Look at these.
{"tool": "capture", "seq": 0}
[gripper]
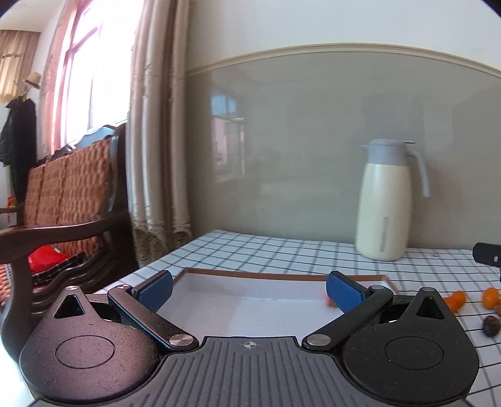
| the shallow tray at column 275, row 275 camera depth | 13.9 inches. |
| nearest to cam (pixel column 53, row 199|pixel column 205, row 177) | Pixel column 205, row 177. |
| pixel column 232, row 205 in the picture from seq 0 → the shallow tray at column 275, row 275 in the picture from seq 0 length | 16.3 inches. |
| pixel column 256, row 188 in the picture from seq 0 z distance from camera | 27.3 inches. |
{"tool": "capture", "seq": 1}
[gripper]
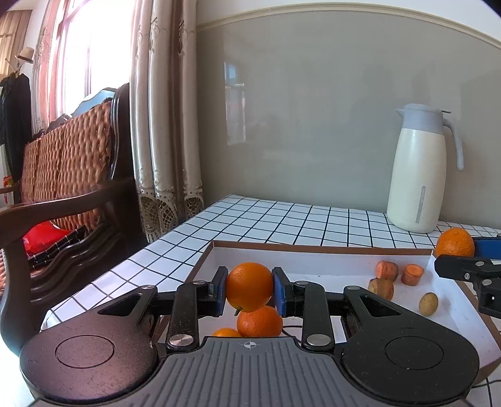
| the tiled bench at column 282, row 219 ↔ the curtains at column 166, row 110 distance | 16.6 inches. |
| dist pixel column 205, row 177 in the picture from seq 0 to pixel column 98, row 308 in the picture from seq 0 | 27.6 inches. |
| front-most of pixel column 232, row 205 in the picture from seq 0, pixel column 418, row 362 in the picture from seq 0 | Pixel column 418, row 362 in the picture from seq 0. |
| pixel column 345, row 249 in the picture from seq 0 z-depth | 21.9 inches. |
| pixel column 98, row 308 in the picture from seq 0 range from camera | 3.1 inches. |
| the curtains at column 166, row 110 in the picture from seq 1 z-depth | 22.1 inches. |
